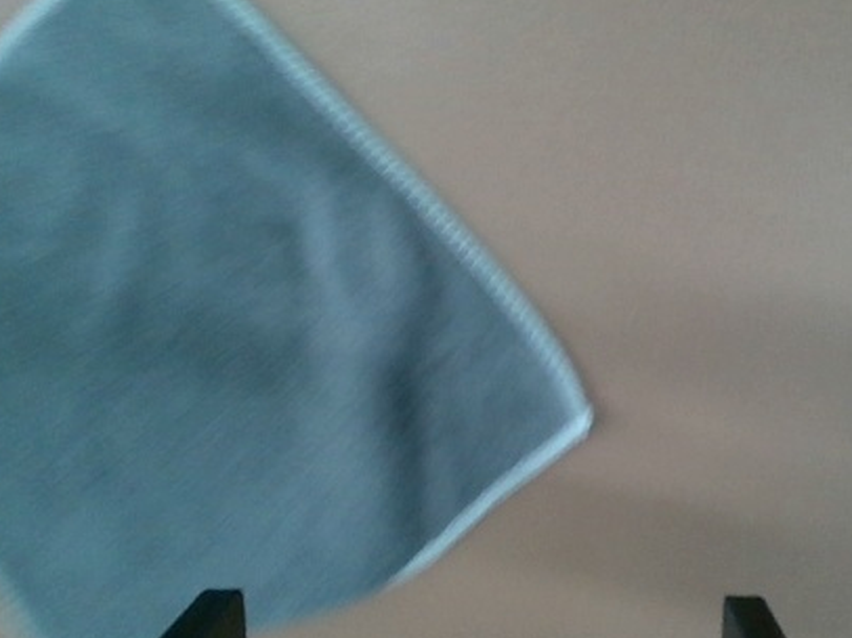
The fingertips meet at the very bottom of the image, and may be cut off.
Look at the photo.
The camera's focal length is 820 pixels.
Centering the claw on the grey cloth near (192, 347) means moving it 12 cm left and 3 cm up.
